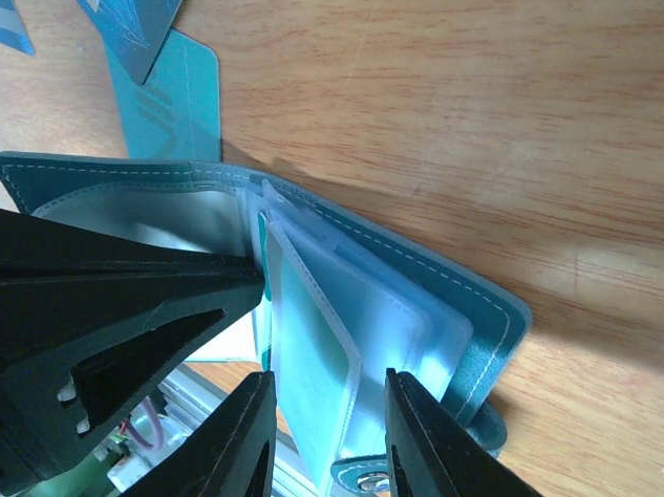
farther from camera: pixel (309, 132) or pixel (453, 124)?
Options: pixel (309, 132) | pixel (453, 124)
pixel (309, 132)

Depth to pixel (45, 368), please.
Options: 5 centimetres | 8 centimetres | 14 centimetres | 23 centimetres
8 centimetres

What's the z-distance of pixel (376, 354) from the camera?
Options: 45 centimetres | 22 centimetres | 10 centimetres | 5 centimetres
10 centimetres

